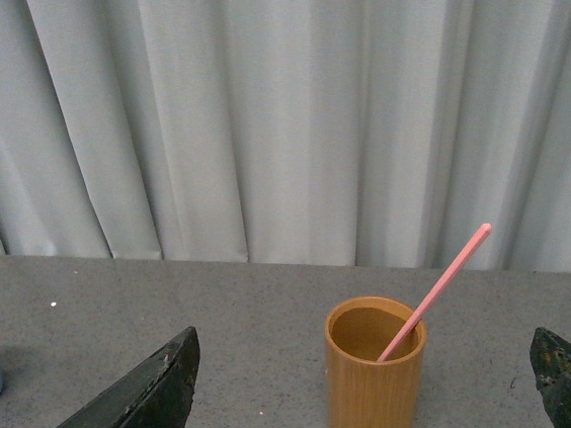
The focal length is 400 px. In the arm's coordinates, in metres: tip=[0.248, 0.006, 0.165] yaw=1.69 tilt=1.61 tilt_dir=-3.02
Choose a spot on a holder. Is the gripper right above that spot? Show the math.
Holder: at (373, 379)
Where the gripper would land: below the image
Error right in the image: about 0.023 m
Error up in the image: about 0.143 m
Image right, in the arm's axes = (cos(yaw), sin(yaw)) = (cos(1.69), sin(1.69)) = (-0.119, 0.993)
Image up, in the arm's axes = (-sin(yaw), cos(yaw)) = (-0.993, -0.119)
Move = error right * image right + error up * image up = 0.023 * (-0.119, 0.993) + 0.143 * (-0.993, -0.119) = (-0.145, 0.006) m
Goal = tip + move = (0.248, 0.006) + (-0.145, 0.006) = (0.103, 0.012) m
Length of the move = sqrt((-0.145)^2 + 0.006^2) = 0.145 m
Lined up (within 0.02 m)? 0.145 >= 0.02, so no
